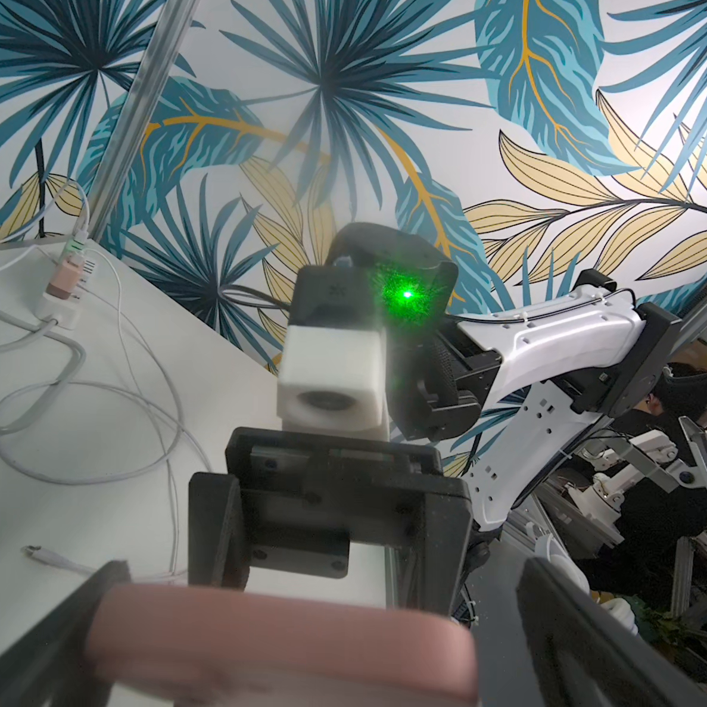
I'd like the distance from the camera to the pink phone near (279, 642).
(A) 0.068 m
(B) 0.143 m
(C) 0.207 m
(D) 0.099 m
A

How much left-right adjustment before the fingers are lined up with the pink phone near (279, 642), in m?
0.008 m to the left

